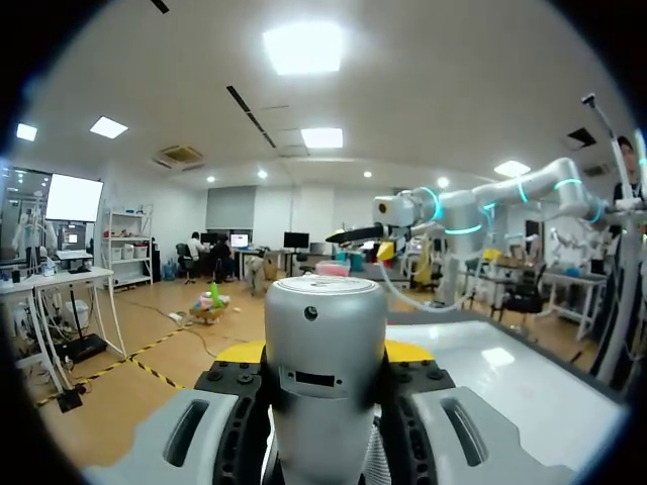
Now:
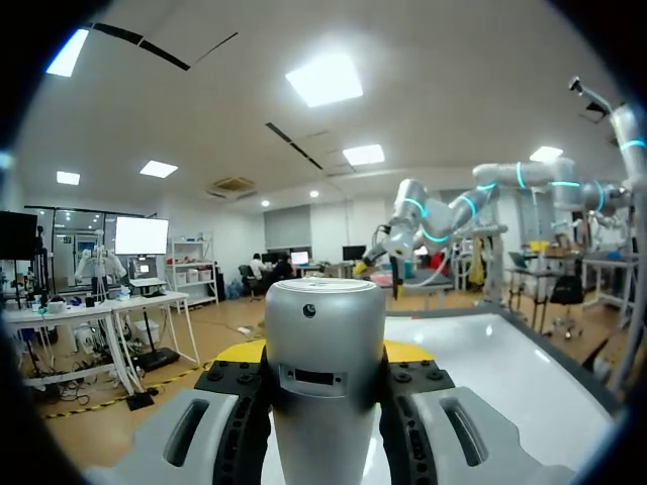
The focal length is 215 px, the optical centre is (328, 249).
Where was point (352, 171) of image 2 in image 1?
[306, 154]
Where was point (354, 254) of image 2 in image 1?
[296, 241]
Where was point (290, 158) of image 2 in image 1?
[244, 130]
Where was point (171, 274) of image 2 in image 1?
[106, 248]
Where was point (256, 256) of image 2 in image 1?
[195, 235]
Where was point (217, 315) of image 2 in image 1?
[150, 298]
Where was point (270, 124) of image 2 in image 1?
[231, 88]
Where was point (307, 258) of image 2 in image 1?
[247, 241]
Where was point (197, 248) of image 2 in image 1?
[136, 221]
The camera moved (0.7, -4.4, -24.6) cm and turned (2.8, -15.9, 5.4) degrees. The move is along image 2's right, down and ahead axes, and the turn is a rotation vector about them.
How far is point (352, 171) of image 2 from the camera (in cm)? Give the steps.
Match in image 1: (306, 154)
Lens distortion: too large to triangulate
Depth ≈ 393.5 cm
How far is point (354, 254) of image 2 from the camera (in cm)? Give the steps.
Match in image 1: (296, 241)
Lens distortion: small
Corrected for the turn = (296, 241) rotated by (-2.8, 15.9, -5.4) degrees = (356, 252)
Shift in x = 356 - 354 = 2 px, too small to triangulate
Depth ≈ 465.3 cm
